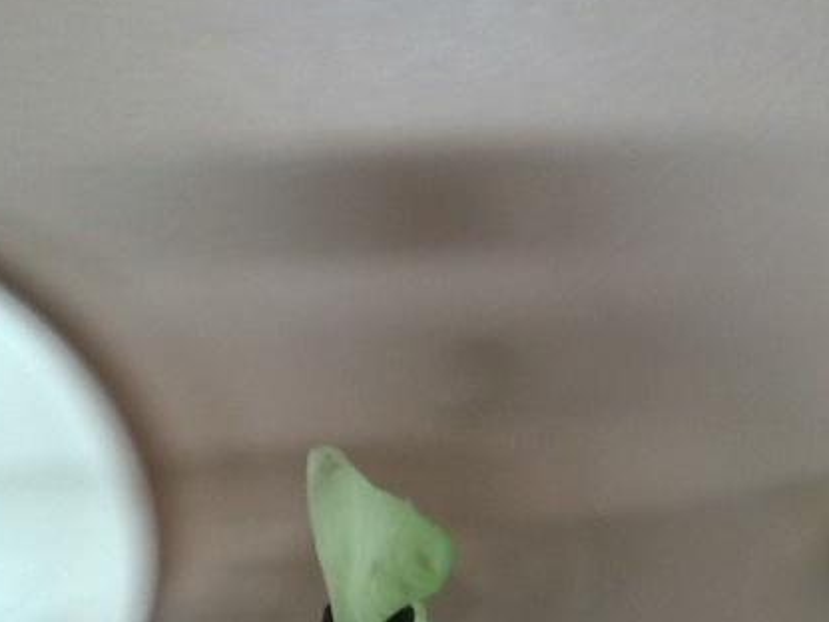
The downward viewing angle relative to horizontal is 76°.
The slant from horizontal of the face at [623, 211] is 0°.
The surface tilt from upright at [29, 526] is 86°.
